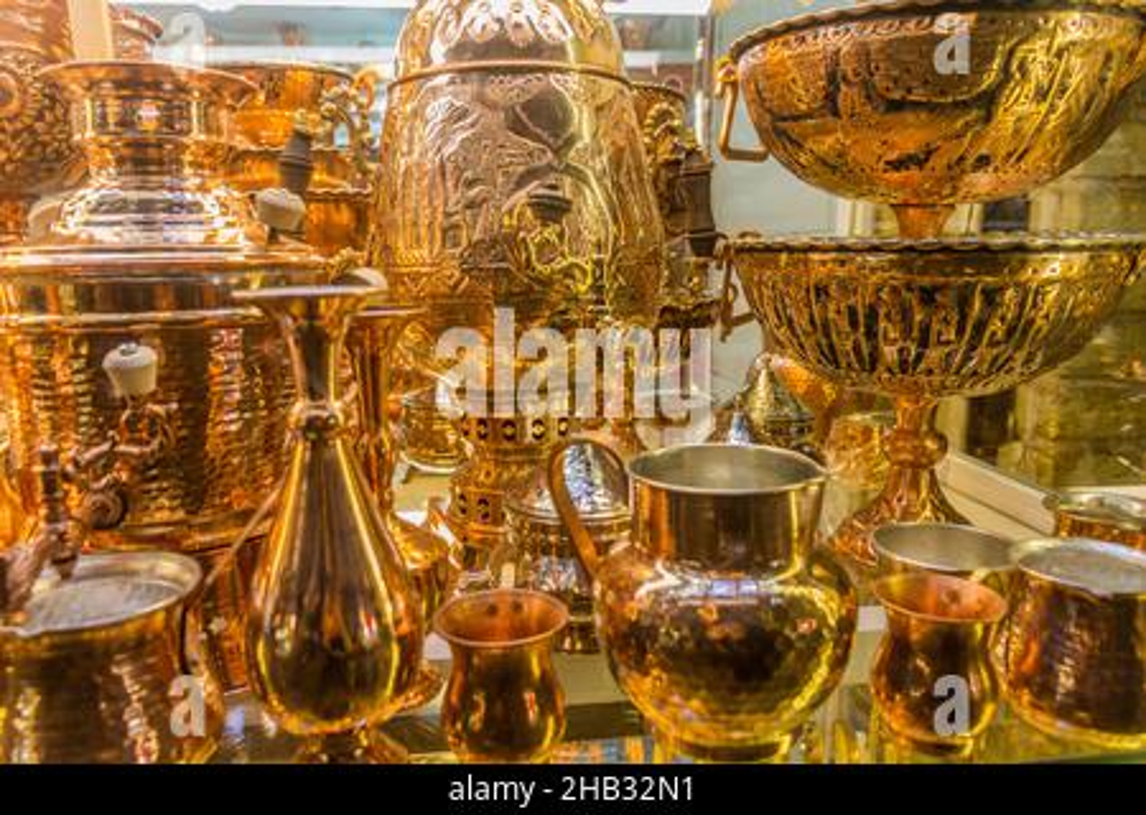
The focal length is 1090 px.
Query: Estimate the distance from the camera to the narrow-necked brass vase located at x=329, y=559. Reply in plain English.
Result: Looks like 55.7 cm.
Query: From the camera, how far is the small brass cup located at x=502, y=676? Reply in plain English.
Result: Estimated at 58.6 cm.
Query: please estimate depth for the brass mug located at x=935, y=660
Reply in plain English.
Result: The camera is 60.7 cm from the brass mug located at x=935, y=660.
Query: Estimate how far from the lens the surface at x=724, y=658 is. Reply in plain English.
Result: That's 56.1 cm.
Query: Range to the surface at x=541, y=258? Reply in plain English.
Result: It's 79.0 cm away.
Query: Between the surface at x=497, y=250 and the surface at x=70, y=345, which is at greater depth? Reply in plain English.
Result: The surface at x=497, y=250 lies farther out.
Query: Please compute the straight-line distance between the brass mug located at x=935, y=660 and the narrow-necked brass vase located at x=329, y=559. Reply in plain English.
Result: Estimated: 33.6 cm.
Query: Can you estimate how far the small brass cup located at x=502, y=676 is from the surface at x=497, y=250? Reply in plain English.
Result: approx 32.9 cm
